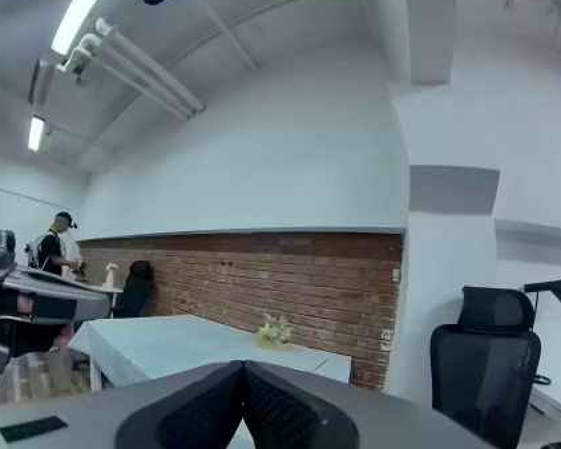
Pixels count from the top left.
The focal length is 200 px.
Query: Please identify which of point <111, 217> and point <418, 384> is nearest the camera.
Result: point <418, 384>
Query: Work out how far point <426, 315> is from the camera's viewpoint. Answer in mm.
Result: 700
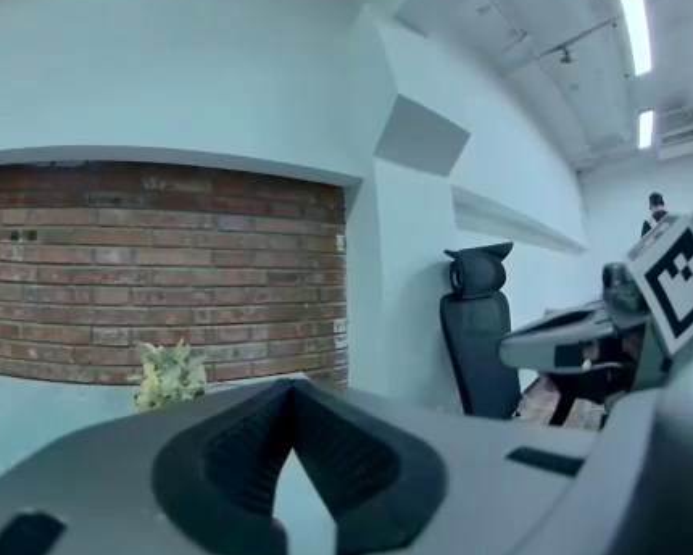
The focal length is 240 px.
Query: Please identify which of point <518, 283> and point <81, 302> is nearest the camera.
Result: point <81, 302>
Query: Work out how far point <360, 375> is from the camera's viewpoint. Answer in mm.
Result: 848
